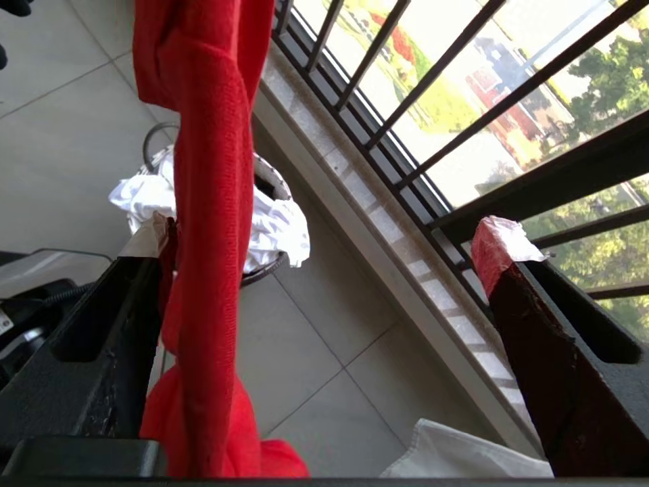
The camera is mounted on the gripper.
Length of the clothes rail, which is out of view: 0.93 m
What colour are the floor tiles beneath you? Grey
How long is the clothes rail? The clothes rail is 0.93 m long.
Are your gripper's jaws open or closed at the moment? My gripper's jaws are wide open.
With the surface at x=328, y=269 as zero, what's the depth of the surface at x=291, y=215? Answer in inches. -12 in
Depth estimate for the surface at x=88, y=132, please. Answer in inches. 51 in
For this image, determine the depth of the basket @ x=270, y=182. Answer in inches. 40 in
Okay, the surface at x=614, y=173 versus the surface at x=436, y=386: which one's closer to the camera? the surface at x=614, y=173
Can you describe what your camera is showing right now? I see a red piece of fabric hanging between my gripper's jaws, with a basket of white cloth on a grey tiled floor below and a dark railing with greenery and buildings beyond it.
